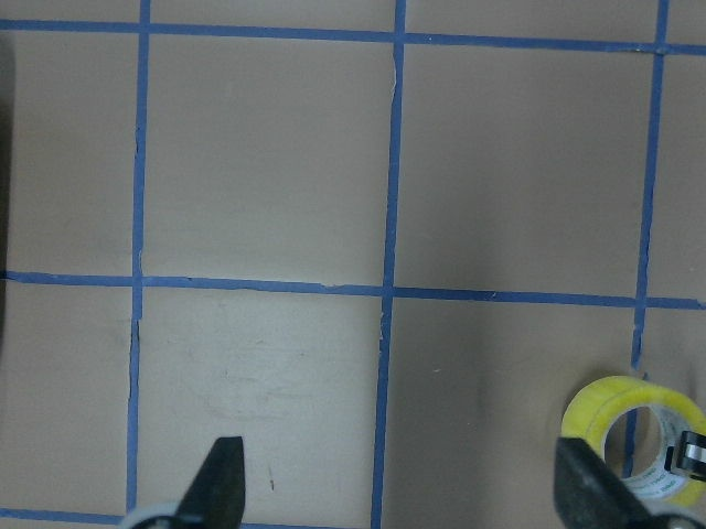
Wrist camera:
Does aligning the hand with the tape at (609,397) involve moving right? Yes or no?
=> yes
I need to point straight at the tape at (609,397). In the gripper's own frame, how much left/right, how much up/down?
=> Move 0.204 metres right and 0.086 metres down.
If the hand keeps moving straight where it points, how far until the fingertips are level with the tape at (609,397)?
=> Around 0.273 metres to go.
